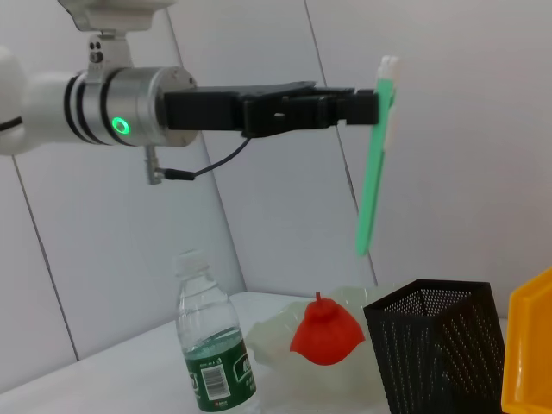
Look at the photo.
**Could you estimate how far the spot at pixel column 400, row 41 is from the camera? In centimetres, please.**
61.3

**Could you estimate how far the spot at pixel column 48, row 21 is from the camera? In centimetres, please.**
90.5

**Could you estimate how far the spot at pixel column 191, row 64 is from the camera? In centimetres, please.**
101.4

